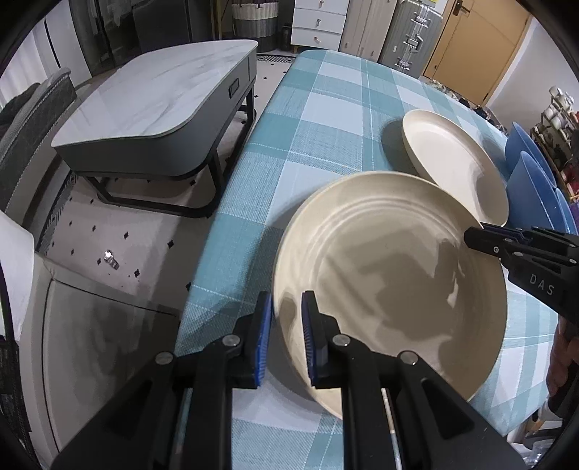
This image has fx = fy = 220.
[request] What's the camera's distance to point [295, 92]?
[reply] It's 25.2 cm away.
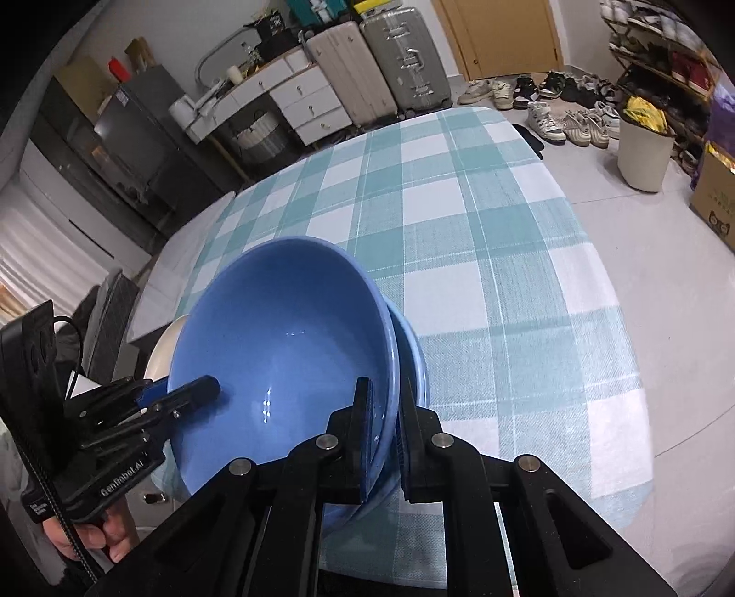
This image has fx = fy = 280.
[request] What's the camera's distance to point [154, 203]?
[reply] It's 170.4 cm away.
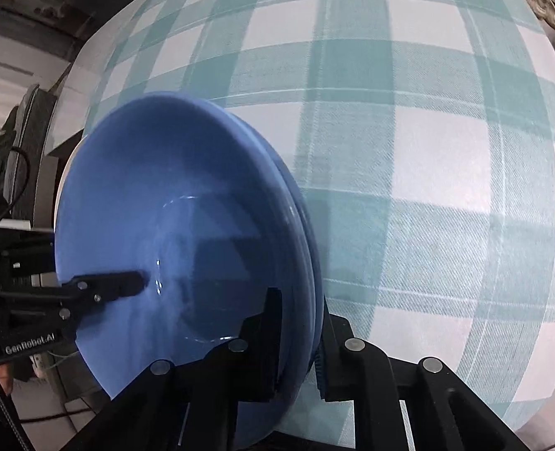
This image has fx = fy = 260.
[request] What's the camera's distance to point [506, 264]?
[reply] It's 12.5 cm away.
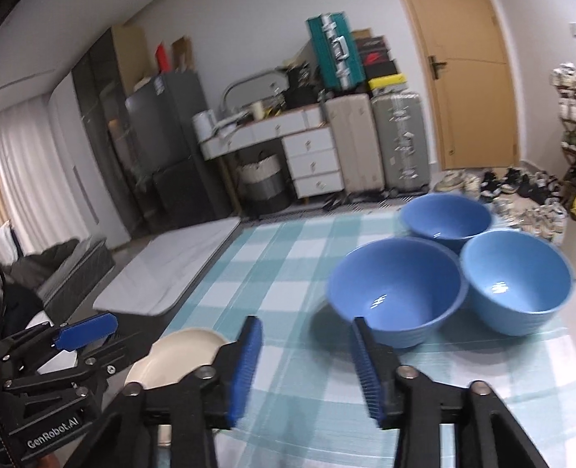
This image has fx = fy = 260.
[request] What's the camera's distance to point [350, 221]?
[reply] It's 59.6 cm away.
